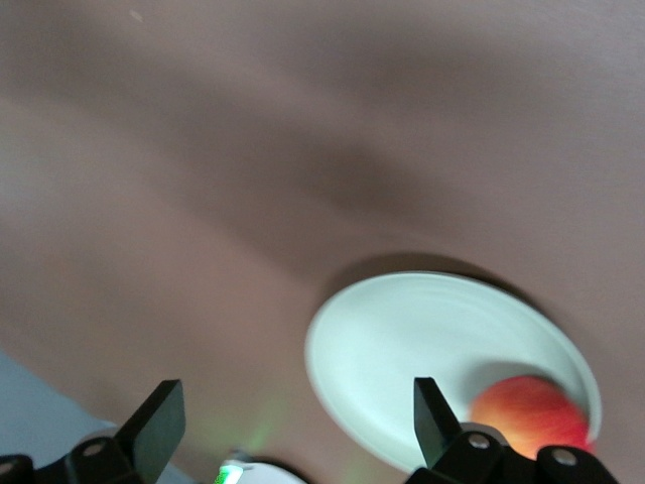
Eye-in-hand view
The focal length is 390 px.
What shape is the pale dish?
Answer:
Round
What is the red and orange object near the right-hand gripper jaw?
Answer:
A peach, or a similar fruit
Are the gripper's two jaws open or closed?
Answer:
The gripper's jaws are open, with a wide gap between them.
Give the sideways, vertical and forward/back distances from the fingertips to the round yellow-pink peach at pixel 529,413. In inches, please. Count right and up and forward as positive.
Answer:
5.7, -2.4, 3.2
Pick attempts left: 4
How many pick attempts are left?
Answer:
4 attempts
